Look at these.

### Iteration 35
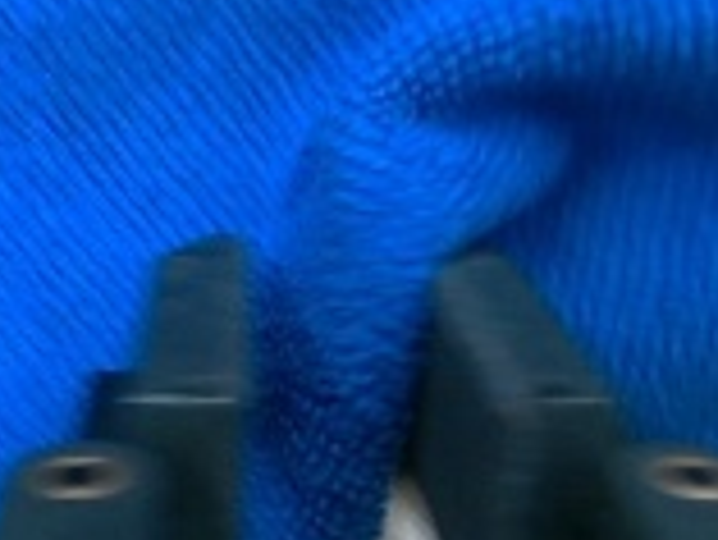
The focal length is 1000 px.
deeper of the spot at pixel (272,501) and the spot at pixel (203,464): spot at pixel (272,501)

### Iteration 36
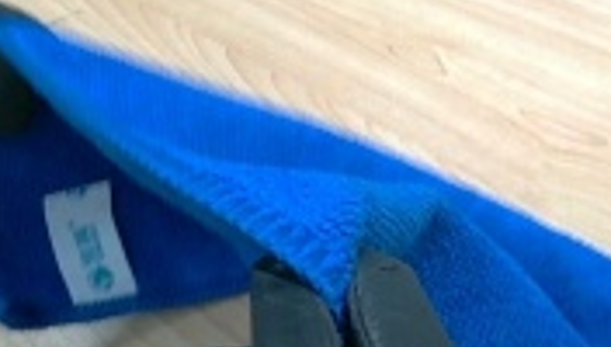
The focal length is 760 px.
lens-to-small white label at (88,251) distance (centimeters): 20.7
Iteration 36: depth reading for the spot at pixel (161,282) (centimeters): 22.1

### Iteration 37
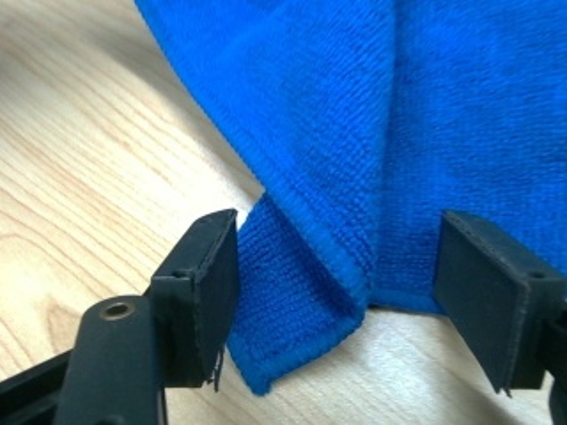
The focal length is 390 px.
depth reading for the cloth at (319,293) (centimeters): 8.9
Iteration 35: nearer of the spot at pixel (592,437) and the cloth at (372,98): spot at pixel (592,437)
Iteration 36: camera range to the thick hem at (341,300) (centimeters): 9.7
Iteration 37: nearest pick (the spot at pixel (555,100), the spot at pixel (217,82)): spot at pixel (555,100)
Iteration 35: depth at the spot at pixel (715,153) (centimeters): 11.5
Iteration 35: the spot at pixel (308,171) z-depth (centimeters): 9.9
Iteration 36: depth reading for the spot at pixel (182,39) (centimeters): 36.1
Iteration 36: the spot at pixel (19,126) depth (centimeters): 18.3
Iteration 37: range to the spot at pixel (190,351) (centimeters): 6.9
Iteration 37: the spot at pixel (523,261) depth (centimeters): 6.8
